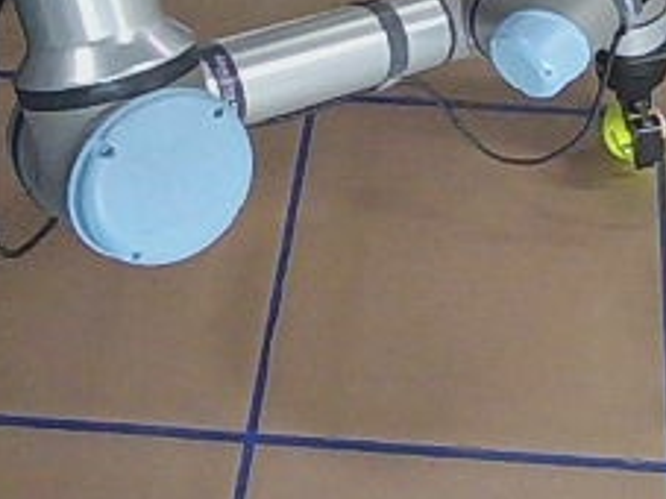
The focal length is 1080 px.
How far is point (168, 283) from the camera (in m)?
1.115
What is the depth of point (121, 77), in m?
0.648
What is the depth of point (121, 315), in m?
1.092
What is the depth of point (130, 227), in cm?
66.0
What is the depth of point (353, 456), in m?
1.009
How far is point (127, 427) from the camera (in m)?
1.029
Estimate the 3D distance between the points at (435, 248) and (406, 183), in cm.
8.8
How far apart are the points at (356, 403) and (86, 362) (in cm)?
27.1
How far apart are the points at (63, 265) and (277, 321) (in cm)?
23.7
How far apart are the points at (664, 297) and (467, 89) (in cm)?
33.3
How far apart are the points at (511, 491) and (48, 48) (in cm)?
58.8
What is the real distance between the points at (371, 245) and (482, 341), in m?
0.159
